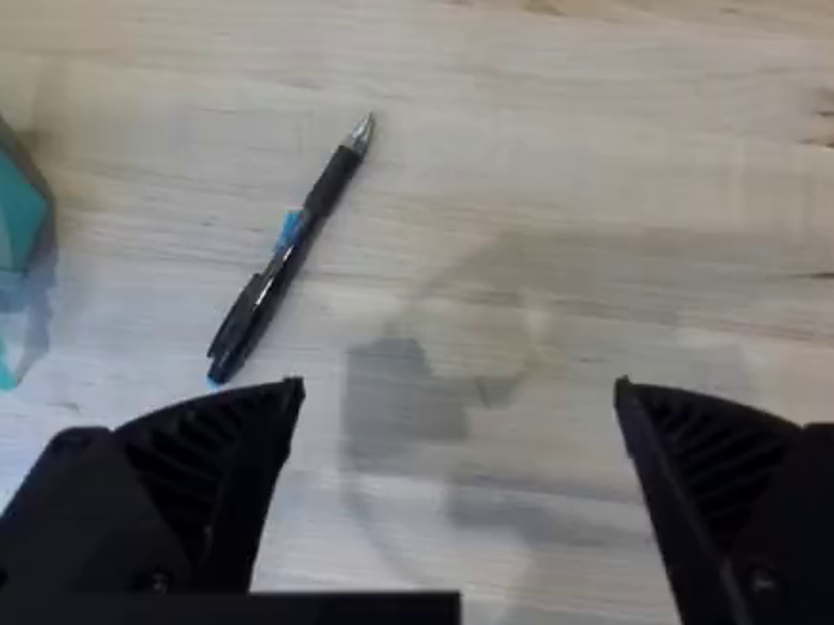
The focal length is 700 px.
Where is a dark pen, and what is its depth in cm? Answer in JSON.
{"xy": [249, 316], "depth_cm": 33.0}
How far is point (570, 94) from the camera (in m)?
0.33
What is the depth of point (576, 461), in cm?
33.7
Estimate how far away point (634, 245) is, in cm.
33.0
